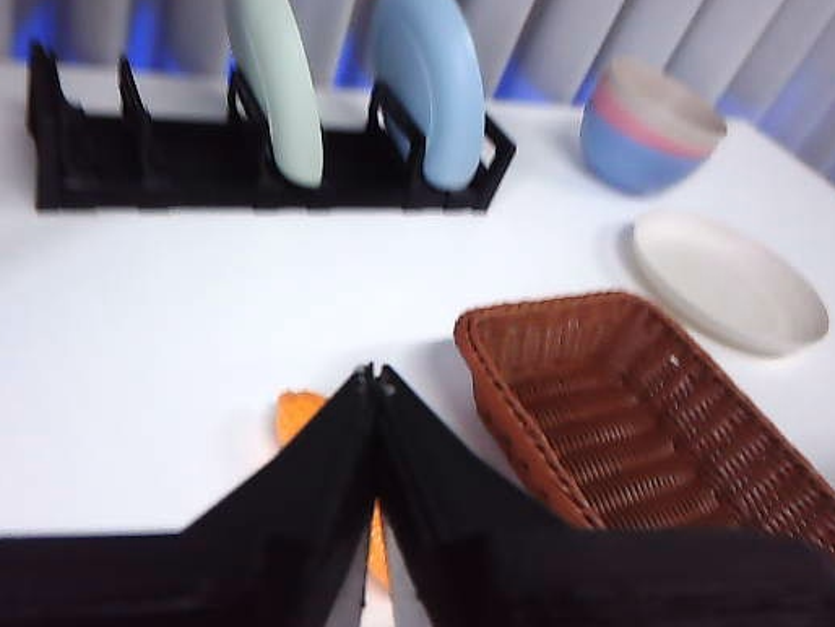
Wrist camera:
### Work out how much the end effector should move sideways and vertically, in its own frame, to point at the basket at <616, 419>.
right by 16.7 cm, down by 22.2 cm

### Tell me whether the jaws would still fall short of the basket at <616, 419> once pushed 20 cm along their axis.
yes

